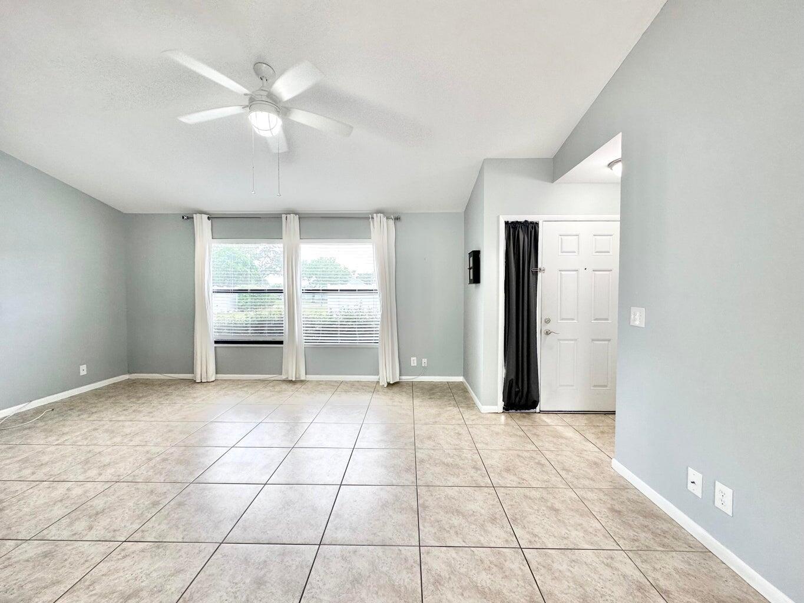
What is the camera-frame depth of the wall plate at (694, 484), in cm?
172.1
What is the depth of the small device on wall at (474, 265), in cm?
369.2
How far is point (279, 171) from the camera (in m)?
2.318
